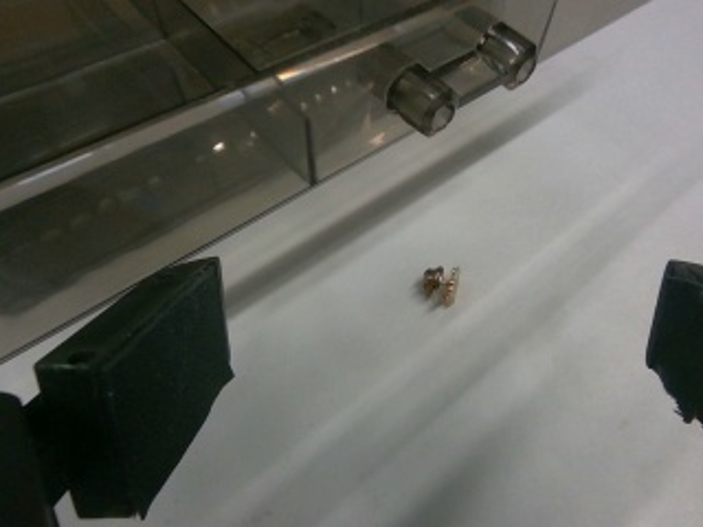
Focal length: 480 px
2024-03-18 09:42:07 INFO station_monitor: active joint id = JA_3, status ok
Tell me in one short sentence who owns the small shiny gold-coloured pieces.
I can't tell from the photo who owns them.
In this photo, does the surface at 192,352 lie less than 6 centimeters from the point the shot was taken from? (Y/N)
N
Along the viewing direction, how far away is the surface at 442,73?
9.4 centimeters
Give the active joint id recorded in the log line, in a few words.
JA_3
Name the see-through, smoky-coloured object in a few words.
a clear plastic container
Depth reading at the spot at 442,284?
15.8 centimeters
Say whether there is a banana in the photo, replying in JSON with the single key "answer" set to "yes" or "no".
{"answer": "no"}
